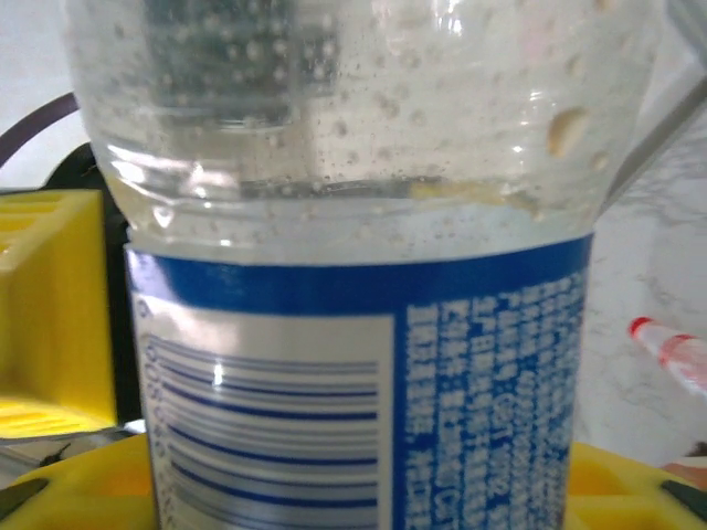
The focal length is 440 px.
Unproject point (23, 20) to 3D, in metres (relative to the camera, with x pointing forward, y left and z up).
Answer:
(0.543, 0.414, 0.312)

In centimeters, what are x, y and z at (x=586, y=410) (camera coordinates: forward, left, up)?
(52.3, -28.2, -17.2)

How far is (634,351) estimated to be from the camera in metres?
0.52

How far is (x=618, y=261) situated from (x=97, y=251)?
2.187ft

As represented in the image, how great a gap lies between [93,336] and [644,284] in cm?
63.1

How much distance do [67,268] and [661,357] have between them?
0.53 meters

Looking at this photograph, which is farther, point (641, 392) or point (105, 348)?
point (641, 392)

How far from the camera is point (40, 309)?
69mm

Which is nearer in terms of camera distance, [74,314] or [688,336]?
[74,314]

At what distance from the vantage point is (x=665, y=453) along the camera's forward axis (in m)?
0.43

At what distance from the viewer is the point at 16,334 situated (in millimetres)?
61

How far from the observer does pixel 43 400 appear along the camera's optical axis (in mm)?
70

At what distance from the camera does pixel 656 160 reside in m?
0.65

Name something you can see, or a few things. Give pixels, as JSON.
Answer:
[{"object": "bottle", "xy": [365, 277]}]

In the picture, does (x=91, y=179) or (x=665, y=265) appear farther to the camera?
(x=665, y=265)

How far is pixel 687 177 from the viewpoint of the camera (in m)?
0.59

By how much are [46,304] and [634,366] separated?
0.59 meters

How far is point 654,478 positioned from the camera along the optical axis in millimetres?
65
